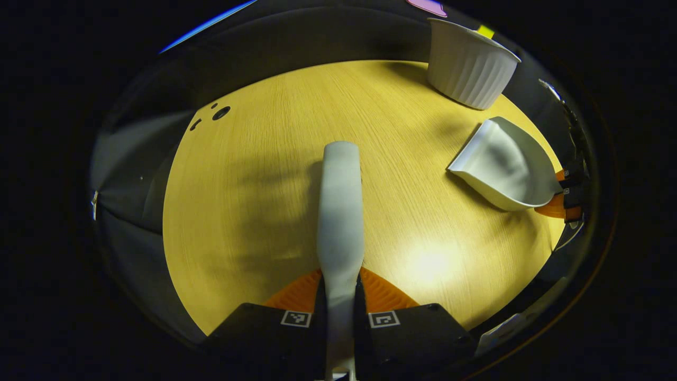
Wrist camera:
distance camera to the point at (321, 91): 23.4 centimeters.
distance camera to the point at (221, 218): 17.5 centimeters.
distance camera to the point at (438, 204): 16.6 centimeters.
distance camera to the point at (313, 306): 8.1 centimeters.
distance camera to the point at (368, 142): 19.4 centimeters.
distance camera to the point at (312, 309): 7.7 centimeters.
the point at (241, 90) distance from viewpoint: 26.8 centimeters.
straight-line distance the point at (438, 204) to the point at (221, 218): 25.9 centimeters.
